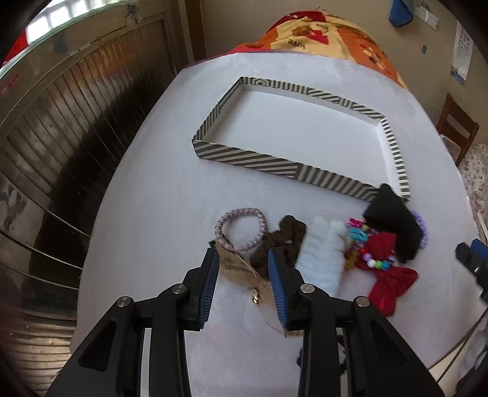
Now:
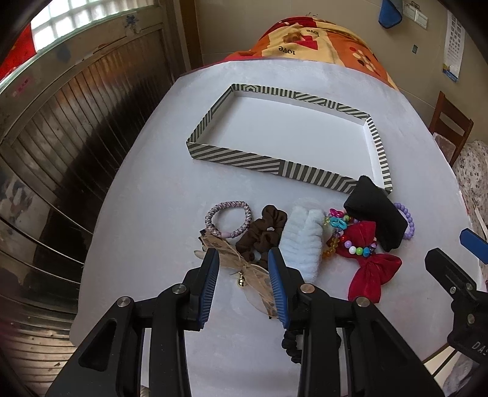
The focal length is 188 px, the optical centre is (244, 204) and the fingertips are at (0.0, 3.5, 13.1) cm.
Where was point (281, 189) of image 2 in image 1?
[297, 194]
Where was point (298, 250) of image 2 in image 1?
[319, 267]
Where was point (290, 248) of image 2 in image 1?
[311, 264]
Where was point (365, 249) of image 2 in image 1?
[385, 263]
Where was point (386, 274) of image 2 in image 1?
[401, 287]
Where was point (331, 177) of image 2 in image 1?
[351, 184]
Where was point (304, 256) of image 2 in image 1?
[325, 273]
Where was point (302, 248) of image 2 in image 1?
[324, 265]
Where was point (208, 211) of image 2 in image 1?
[218, 220]
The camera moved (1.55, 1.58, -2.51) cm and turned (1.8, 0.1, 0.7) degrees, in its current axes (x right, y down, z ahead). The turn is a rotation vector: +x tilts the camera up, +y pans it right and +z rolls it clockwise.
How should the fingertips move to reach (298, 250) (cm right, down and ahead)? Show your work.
Match in image 1: (319, 267)
Lens distortion: too large to triangulate
Depth ~ 18.1 cm
Right of the camera ~ 5.5 cm
Down from the camera ~ 4.6 cm
Offset = (right, down, depth) - fingertips = (5.5, 4.6, 18.1) - (0.0, 3.5, 13.1) = (5.5, 1.1, 5.0) cm
Between the fingers? no
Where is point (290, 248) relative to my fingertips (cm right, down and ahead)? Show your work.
Match in image 1: (311, 264)
Lens distortion: too large to triangulate
Depth ~ 18.7 cm
Right of the camera ~ 4.9 cm
Down from the camera ~ 4.5 cm
Offset = (right, down, depth) - fingertips = (4.9, 4.5, 18.7) - (0.0, 3.5, 13.1) = (4.9, 1.0, 5.6) cm
Between the fingers? no
